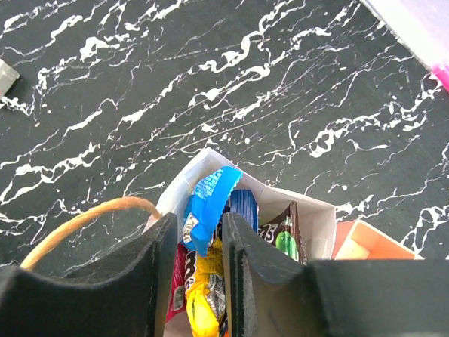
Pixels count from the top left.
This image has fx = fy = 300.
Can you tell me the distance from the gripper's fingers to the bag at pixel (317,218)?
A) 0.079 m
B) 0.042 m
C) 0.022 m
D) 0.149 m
A
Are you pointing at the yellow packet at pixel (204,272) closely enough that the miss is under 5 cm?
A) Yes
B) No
B
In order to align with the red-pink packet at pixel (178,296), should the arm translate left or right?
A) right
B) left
B
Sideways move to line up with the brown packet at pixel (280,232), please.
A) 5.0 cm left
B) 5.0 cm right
B
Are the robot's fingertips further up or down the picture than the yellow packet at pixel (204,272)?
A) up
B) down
A
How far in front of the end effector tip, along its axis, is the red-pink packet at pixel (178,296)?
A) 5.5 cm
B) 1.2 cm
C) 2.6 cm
B
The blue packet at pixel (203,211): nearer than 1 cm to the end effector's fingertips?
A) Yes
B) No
B
